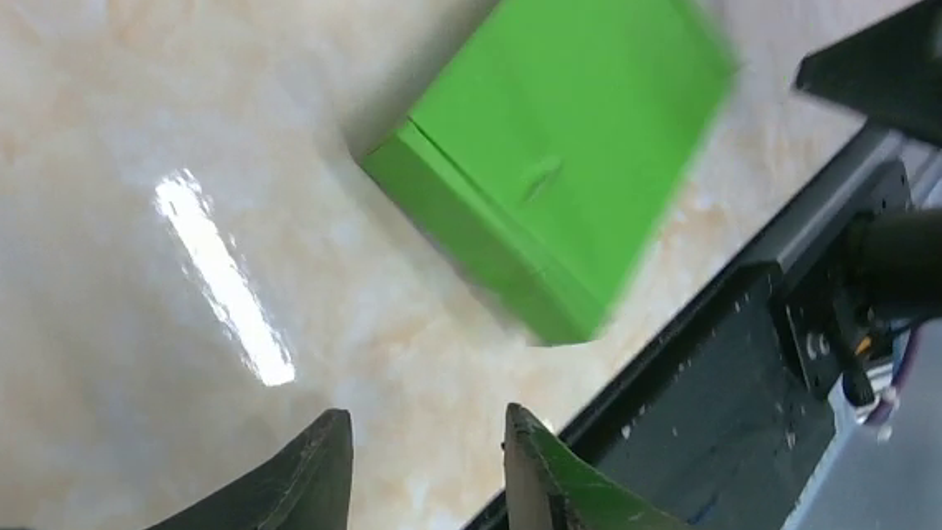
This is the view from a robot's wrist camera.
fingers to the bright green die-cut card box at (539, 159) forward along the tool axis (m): 0.073
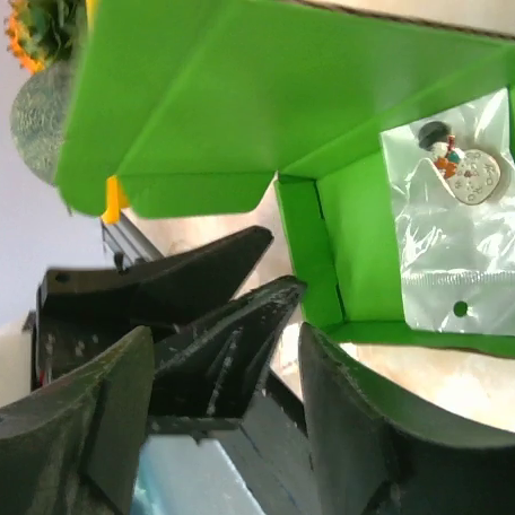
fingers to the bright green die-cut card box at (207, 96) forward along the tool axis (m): 0.035
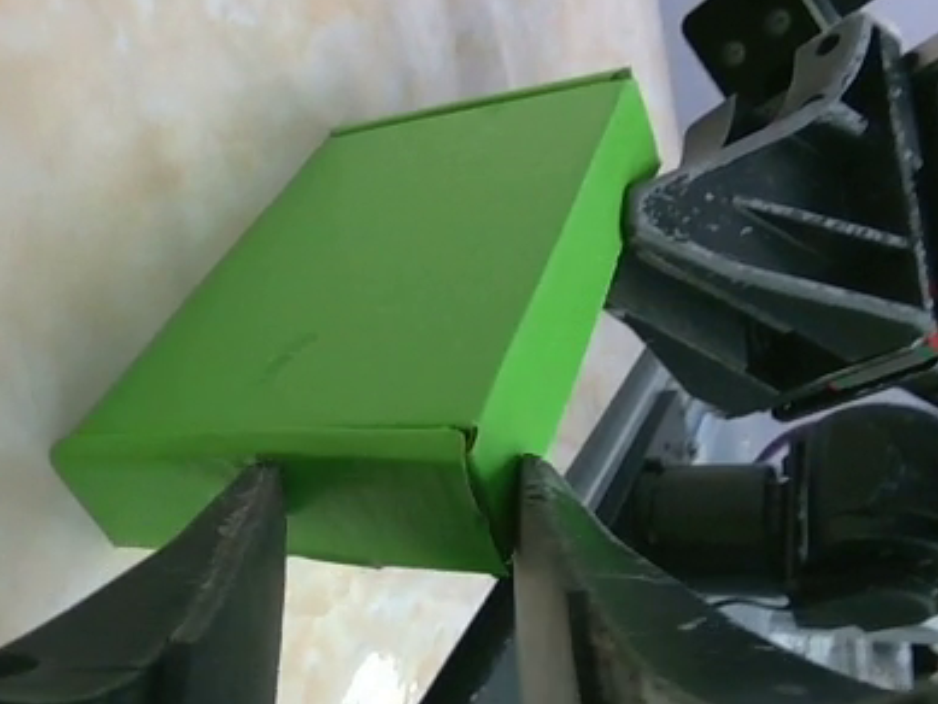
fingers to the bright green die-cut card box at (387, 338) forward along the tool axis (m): 0.024
